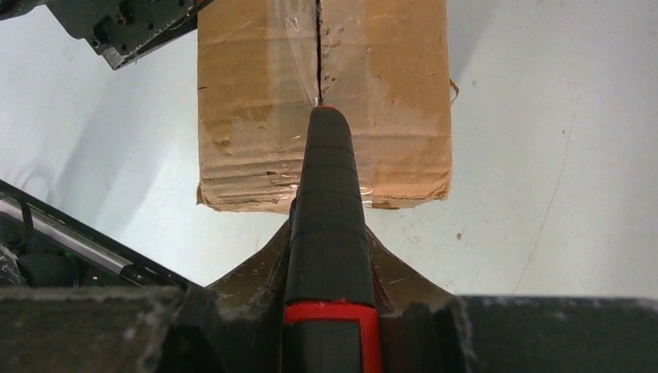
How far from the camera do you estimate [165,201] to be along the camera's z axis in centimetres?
40.6

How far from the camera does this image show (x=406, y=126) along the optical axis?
7.48 inches

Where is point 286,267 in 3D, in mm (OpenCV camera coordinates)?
(-11, 21, 99)

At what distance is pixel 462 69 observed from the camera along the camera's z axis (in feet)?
1.34

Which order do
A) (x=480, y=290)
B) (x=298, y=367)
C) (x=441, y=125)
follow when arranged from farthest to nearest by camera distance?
(x=480, y=290) → (x=441, y=125) → (x=298, y=367)

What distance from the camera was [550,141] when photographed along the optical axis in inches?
15.73

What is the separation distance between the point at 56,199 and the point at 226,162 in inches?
12.79

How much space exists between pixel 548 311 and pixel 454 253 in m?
0.38

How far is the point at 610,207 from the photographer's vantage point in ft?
1.29

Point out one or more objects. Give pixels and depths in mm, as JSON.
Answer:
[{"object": "black knife", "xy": [327, 182], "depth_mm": 104}]

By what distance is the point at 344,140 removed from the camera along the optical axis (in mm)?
122

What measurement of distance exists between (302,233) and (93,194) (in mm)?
408

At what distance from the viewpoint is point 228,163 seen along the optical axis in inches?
7.85

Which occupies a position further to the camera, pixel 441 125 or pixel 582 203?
pixel 582 203

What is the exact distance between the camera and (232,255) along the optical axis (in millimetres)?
400

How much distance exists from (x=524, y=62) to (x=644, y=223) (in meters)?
0.21

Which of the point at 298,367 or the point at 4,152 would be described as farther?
the point at 4,152

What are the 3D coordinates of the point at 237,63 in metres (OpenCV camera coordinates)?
(-0.049, -0.066, 0.201)
